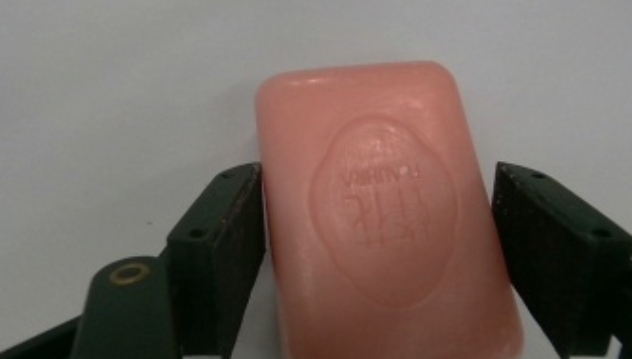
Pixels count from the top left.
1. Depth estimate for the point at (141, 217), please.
11.7 centimetres
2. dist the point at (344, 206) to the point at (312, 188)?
0.7 centimetres
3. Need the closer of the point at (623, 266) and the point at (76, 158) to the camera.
the point at (623, 266)
